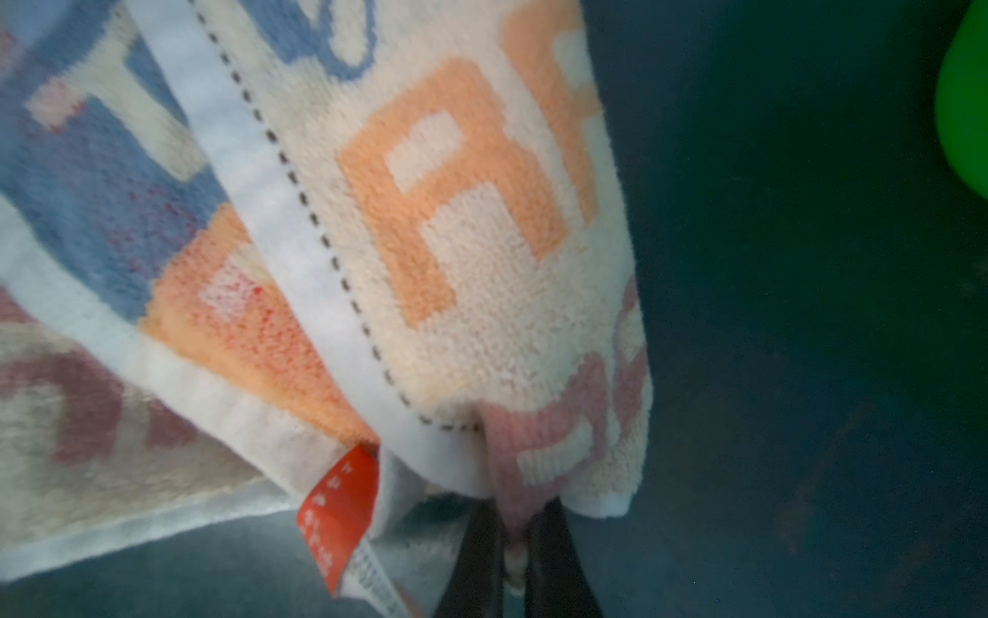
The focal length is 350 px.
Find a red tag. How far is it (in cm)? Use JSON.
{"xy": [337, 507], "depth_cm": 9.0}
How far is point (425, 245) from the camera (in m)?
0.07
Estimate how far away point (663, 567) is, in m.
0.11
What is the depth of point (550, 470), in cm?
7.6
